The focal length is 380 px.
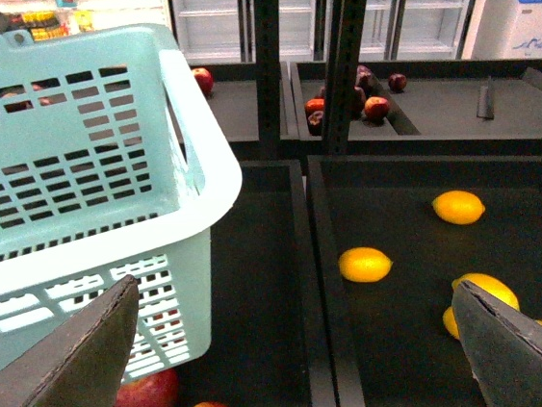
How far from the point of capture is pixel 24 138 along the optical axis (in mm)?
366

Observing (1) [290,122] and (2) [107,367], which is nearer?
(2) [107,367]

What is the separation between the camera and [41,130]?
36.7 centimetres

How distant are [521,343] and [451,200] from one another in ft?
2.47

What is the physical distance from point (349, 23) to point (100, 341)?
78.2 centimetres

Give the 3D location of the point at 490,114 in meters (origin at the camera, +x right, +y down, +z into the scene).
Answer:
(0.649, -0.262, 1.138)

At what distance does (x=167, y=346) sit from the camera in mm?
315

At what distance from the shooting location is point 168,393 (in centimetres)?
42.0

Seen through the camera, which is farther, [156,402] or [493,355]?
[156,402]

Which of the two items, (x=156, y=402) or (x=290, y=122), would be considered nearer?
(x=156, y=402)

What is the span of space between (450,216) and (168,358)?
62.5cm

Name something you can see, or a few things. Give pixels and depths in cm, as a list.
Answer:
- basket (72, 191): 41.6 cm

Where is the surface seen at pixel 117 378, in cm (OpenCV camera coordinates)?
(-3.5, 4.1, 8.7)

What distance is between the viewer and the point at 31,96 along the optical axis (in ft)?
1.13

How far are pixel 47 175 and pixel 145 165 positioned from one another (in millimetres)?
100

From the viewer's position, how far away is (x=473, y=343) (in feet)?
0.30

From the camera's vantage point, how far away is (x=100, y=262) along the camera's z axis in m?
0.16

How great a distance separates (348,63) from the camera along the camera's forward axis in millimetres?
779
